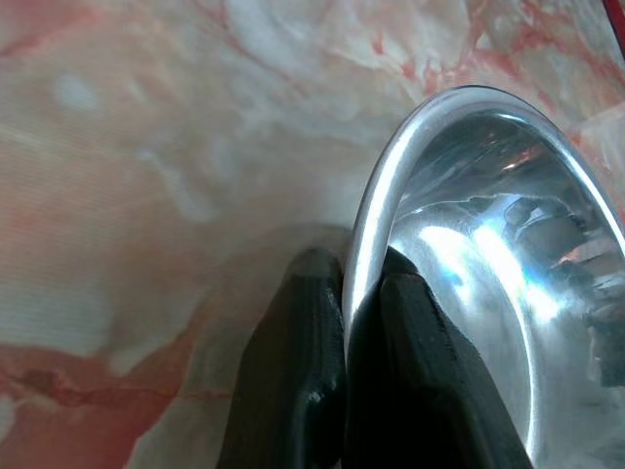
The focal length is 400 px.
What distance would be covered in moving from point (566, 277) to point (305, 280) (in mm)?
149

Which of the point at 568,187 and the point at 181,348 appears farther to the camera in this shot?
the point at 568,187

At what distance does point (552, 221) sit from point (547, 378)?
0.225ft

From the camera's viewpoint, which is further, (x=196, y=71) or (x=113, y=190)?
(x=196, y=71)

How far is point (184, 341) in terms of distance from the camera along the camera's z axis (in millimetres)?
116

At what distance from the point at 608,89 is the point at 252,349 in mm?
533

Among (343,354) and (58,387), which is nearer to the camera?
(343,354)

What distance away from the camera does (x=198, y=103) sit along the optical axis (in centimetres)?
14.7

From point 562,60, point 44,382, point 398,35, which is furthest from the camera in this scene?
point 562,60

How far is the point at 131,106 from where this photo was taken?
0.132 meters

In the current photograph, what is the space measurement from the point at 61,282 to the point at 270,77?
115mm

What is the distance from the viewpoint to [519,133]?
129mm

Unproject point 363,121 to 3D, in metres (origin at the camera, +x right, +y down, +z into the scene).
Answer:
(0.023, -0.054, 0.192)

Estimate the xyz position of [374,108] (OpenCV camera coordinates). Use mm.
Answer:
(29, -63, 201)

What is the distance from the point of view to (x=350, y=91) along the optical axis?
196 millimetres

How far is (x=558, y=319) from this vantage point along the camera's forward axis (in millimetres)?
173

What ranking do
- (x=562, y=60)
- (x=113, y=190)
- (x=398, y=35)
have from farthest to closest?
(x=562, y=60)
(x=398, y=35)
(x=113, y=190)

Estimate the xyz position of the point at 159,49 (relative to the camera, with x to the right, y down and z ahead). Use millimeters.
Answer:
(-58, -68, 146)

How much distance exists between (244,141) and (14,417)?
0.107 metres

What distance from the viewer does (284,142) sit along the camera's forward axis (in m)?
0.162

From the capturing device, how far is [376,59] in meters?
0.219

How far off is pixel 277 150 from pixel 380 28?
0.408 feet

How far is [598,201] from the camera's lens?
0.153m
